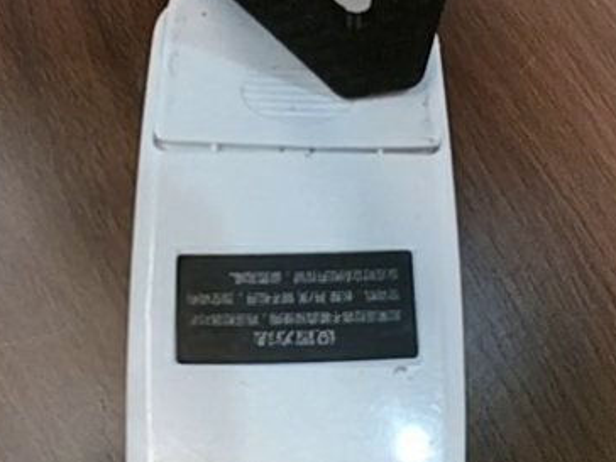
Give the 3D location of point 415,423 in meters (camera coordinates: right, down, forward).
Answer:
(0.016, 0.029, 0.083)

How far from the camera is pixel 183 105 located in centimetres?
9.4

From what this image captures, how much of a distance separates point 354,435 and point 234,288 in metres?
0.029

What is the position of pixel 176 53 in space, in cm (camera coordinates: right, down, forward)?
(-2.3, -3.1, 9.6)

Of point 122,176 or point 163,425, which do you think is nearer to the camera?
point 163,425

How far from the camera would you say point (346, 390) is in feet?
0.275

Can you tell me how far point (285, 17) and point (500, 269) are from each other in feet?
0.212

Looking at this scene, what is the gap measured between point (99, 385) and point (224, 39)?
67 millimetres

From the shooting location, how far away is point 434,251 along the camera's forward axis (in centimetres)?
9.1

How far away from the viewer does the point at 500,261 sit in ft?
0.367

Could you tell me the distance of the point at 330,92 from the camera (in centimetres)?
9.7

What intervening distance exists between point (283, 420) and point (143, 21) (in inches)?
3.34

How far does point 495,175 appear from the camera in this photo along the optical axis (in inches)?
4.53

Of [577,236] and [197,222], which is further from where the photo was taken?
[577,236]

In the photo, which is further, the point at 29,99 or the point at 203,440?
the point at 29,99

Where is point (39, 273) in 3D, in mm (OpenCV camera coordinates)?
(-51, 9, 102)

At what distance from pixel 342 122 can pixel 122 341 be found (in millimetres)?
56

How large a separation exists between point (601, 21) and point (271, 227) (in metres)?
0.103

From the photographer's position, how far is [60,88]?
108 millimetres

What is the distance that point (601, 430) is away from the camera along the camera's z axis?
10.8 centimetres

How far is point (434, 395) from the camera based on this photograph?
8.5cm
